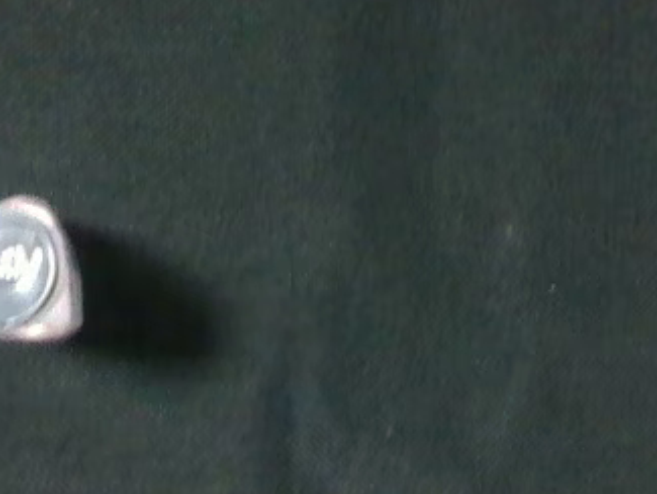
[request] What's the z-distance of pixel (3,294) from the camera? Answer in a sentence.
[reply] From the look of it, pixel (3,294) is 0.321 m from the camera.
[request] what is distance between pixel (447,377) and pixel (136,35)
Answer in a sentence.
[reply] The real-world distance between pixel (447,377) and pixel (136,35) is approximately 0.157 m.
[request] How far back from the lens is pixel (651,456)? Tell me briefly.
[reply] The distance between the lens and pixel (651,456) is 0.432 m.
[request] Please determine how far apart pixel (174,108) and pixel (118,286) are. Tell me briefly.
[reply] From pixel (174,108) to pixel (118,286) it is 0.063 m.
[request] how far apart pixel (409,142) and pixel (651,456)
Answer in a sentence.
[reply] The real-world distance between pixel (409,142) and pixel (651,456) is approximately 0.139 m.
[request] what depth is pixel (447,377) at
Tell me briefly.
[reply] The distance from the camera to pixel (447,377) is 0.423 m.
[request] depth of pixel (409,142)
Tell me briefly.
[reply] The distance between the lens and pixel (409,142) is 0.427 m.
